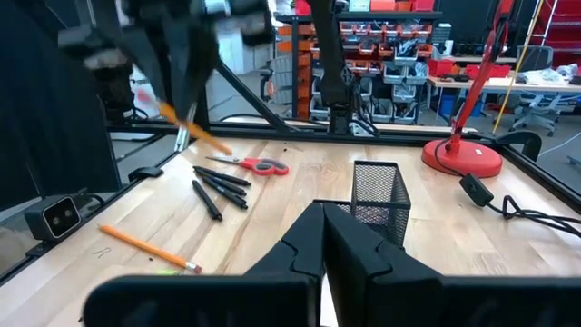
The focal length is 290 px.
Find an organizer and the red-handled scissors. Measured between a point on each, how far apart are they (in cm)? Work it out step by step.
Organizer: pixel (384, 186), depth ≈ 37.6 cm
Red-handled scissors: pixel (265, 167), depth ≈ 57.7 cm
Gap across the image ≈ 17.2 cm
Depth gap = 57.7 − 37.6 = 20.1 cm
Distance = √(gap across the image² + depth gap²) = √(17.2² + 20.1²) = 26.5 cm
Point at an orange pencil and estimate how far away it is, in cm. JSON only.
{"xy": [148, 248], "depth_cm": 37.1}
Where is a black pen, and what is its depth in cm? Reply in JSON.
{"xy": [212, 210], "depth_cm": 44.5}
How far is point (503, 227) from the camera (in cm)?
41.6
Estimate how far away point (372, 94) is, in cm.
226.0
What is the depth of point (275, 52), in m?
2.72
